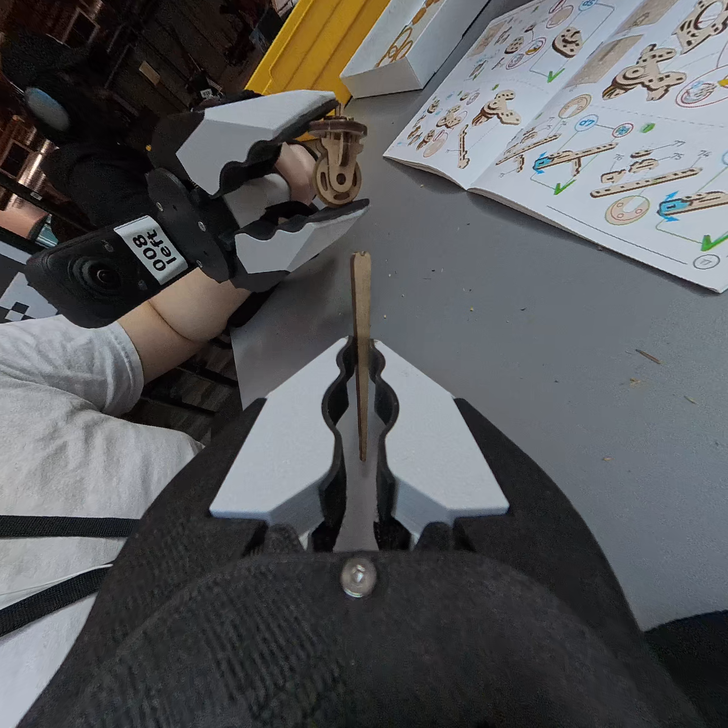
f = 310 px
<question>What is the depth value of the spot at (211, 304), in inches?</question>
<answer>14.1 inches.</answer>
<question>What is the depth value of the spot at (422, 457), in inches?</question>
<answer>3.0 inches.</answer>
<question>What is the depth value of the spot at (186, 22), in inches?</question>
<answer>168.5 inches.</answer>
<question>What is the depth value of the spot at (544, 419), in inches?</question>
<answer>5.0 inches.</answer>
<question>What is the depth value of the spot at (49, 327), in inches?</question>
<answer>12.4 inches.</answer>
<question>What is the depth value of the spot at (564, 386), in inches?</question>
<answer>5.0 inches.</answer>
